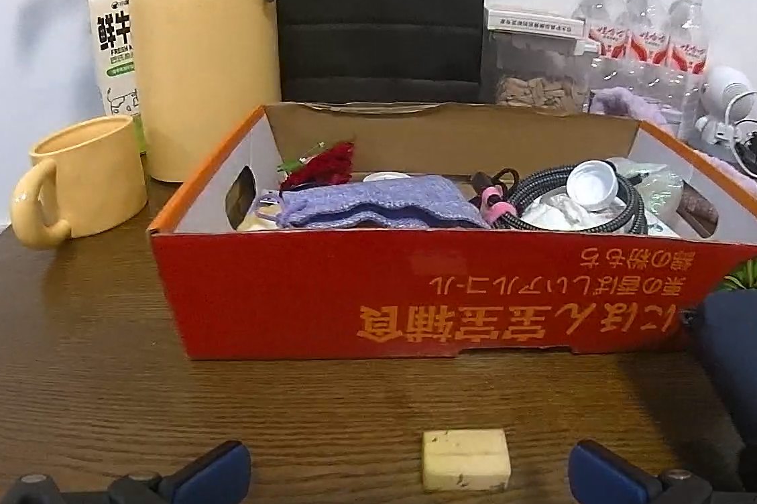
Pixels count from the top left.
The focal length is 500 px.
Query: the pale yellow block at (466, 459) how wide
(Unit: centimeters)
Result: 3.3
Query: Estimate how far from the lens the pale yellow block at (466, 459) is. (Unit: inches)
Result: 7.0
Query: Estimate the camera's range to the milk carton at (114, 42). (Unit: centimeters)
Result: 40.7
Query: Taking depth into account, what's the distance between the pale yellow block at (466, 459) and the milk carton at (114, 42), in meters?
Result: 0.539
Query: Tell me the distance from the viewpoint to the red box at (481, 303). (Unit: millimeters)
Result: 216
